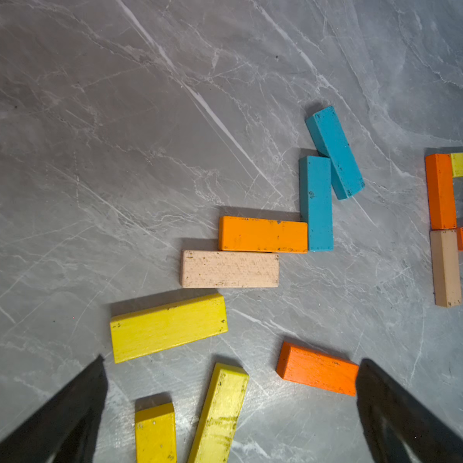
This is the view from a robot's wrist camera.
The vertical component of the yellow plank at x=153, y=421's offset from the gripper axis, in the wrist image, is 122mm down.
Measured against the claw, the orange block at x=307, y=367 lies right.
Measured left/right from the fingertips, the orange plank at x=441, y=195 sits 259mm right.
To reach the yellow plank at x=153, y=421, the hand has to go left.
Along where the gripper points, the separation between its tips and the yellow plank at x=153, y=421 is 50mm.
The left-right offset of the yellow block at x=147, y=332 with respect to the end effector is 65mm left.
Along the tool axis, the orange block at x=307, y=367 sits beyond the tool tip by 99mm.
